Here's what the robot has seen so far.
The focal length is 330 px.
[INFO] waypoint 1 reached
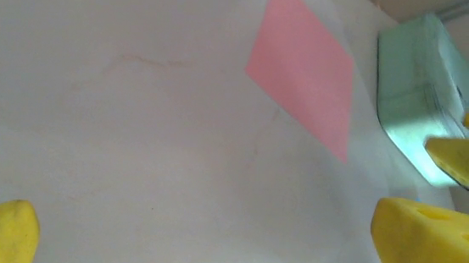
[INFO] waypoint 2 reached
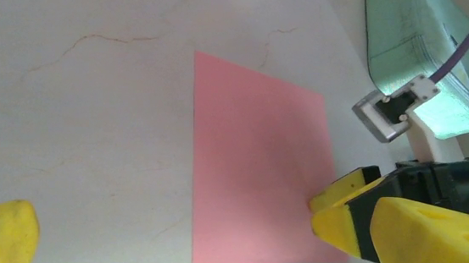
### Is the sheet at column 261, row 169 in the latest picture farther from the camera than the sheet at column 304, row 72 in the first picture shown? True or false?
False.

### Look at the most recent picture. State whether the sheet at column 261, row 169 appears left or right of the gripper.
Right.

